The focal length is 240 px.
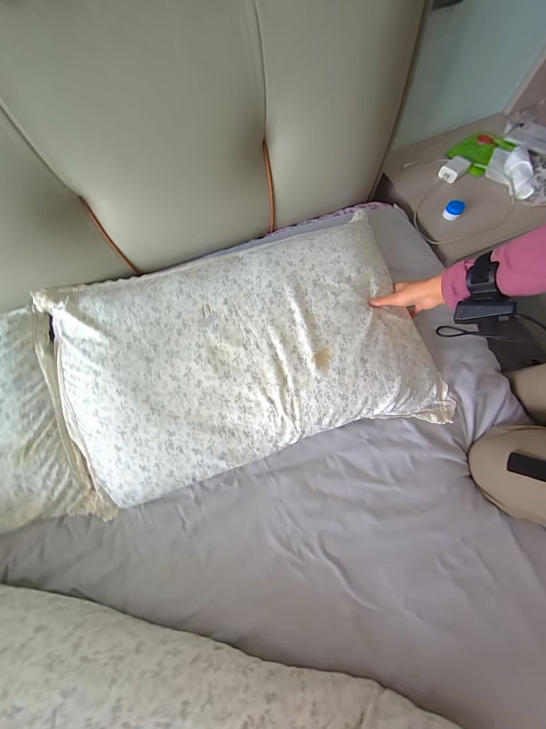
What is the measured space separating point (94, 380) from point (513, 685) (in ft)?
2.786

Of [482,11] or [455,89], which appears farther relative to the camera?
[455,89]

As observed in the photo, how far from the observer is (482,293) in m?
0.370

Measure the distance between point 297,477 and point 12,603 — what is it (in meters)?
0.502

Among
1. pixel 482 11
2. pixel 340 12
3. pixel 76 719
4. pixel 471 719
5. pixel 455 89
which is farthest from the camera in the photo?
pixel 455 89

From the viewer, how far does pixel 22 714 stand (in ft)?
1.014

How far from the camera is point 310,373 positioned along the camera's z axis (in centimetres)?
46.9

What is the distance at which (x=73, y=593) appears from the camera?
42.7 centimetres

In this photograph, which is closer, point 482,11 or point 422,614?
point 422,614

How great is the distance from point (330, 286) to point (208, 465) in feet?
1.432

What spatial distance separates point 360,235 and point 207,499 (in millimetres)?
657

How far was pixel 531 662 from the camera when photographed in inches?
14.41

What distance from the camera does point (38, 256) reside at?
45.8 centimetres

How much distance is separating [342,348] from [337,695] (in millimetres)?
531

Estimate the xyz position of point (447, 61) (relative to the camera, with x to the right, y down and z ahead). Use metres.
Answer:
(0.442, -0.767, 0.613)

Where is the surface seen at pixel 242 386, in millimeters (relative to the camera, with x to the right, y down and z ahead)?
(-61, 42, 473)

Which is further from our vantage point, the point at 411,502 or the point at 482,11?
the point at 482,11

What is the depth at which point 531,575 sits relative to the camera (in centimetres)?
40.9

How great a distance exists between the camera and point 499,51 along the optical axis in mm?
683

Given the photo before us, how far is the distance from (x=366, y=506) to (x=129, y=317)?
1.956 ft

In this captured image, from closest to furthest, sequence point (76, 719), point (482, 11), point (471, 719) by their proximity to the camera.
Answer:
1. point (76, 719)
2. point (471, 719)
3. point (482, 11)

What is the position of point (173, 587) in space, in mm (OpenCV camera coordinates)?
(-178, 402, 436)

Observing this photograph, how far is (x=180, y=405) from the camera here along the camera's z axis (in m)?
0.466
